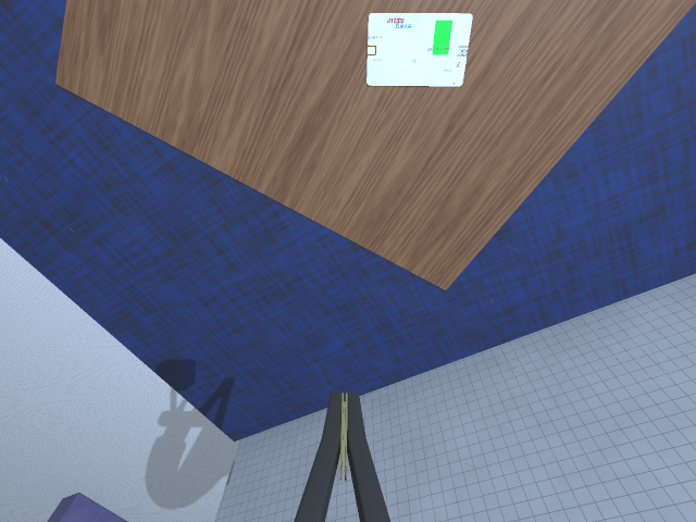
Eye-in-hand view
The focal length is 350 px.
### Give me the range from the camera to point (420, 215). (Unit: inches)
I'd say 15.0 in.

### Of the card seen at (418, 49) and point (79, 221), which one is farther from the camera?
Probably point (79, 221).

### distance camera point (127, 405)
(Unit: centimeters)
Its depth is about 155.1 cm.

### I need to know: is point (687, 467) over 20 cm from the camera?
yep

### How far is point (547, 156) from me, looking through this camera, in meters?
Its depth is about 0.346 m.

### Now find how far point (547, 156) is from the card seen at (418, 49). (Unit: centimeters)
My estimate is 16.2 cm.

